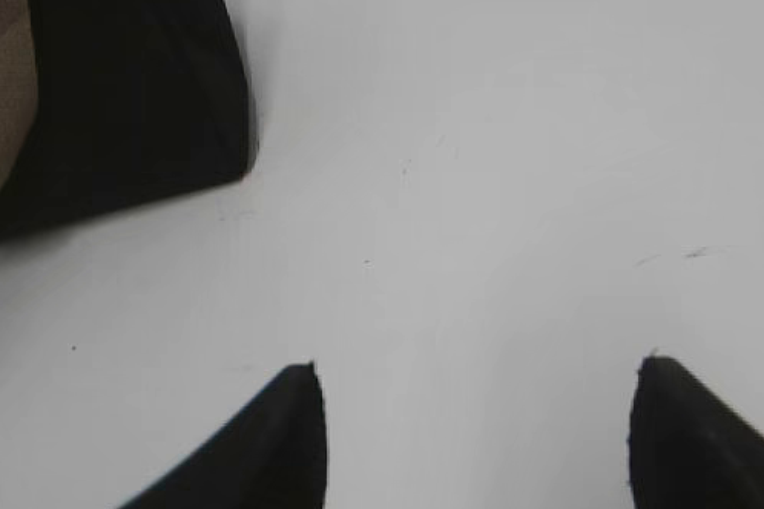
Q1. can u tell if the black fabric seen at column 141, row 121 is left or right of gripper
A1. left

